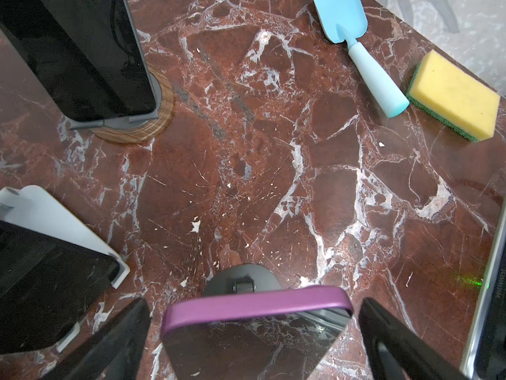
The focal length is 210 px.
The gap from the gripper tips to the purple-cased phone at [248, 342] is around 1.4 centimetres.
